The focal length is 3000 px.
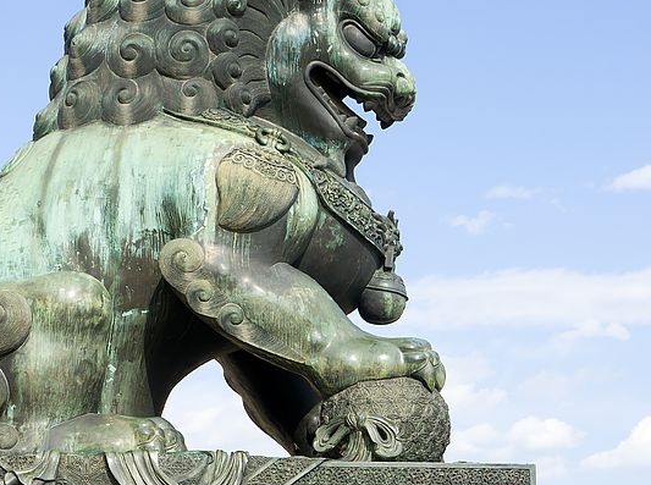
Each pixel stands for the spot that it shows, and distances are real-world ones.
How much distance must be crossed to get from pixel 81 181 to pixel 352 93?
1.38 metres

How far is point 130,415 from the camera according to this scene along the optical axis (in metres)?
11.5

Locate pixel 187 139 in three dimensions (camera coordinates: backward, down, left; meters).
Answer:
(-11.87, -0.41, 0.55)

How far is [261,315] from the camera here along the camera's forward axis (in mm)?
11249

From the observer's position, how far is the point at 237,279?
11.3m

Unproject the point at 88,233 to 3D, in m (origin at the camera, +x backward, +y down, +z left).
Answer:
(-11.59, -0.03, 0.92)

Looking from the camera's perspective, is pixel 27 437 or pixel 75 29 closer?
pixel 27 437

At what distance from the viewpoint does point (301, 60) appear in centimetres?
1238

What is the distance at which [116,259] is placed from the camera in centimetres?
1153

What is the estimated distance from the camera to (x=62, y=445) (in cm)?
1093

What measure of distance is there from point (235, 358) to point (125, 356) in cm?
154

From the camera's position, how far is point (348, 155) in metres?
12.9

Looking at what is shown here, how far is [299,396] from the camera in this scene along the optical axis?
12.8m

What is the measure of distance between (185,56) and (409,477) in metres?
2.25

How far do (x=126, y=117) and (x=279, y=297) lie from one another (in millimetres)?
1337

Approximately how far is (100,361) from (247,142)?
1.15m

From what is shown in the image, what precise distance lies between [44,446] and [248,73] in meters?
2.19

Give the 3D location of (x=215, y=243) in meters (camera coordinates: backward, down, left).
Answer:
(-11.39, 0.00, 0.42)

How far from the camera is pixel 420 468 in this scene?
11.1 metres
